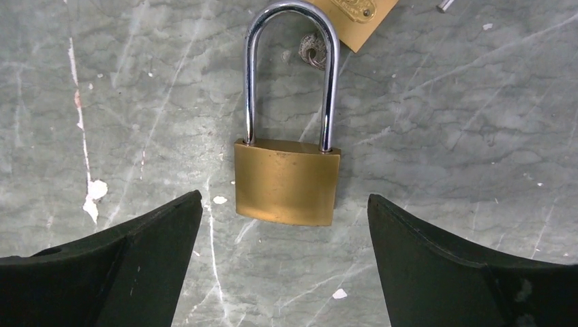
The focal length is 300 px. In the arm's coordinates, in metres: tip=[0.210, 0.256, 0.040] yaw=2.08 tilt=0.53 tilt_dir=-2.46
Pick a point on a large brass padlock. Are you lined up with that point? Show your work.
Large brass padlock: at (286, 182)
Where the gripper would land: (286, 189)
Gap right in the picture ≈ 0.000 m
Gap up in the picture ≈ 0.004 m
Picture right, in the arm's axes = (cos(yaw), sin(yaw)) = (cos(2.08), sin(2.08)) = (-0.487, 0.873)
Picture up, in the arm's axes = (-sin(yaw), cos(yaw)) = (-0.873, -0.487)
Move = gap right * picture right + gap up * picture up = 0.000 * (-0.487, 0.873) + 0.004 * (-0.873, -0.487) = (-0.003, -0.002) m
New position = tip + move = (0.210, 0.256) + (-0.003, -0.002) = (0.207, 0.254) m
Distance to move = sqrt((-0.003)^2 + (-0.002)^2) = 0.004 m
Lined up (within 0.02 m)? 0.004 < 0.02, so yes
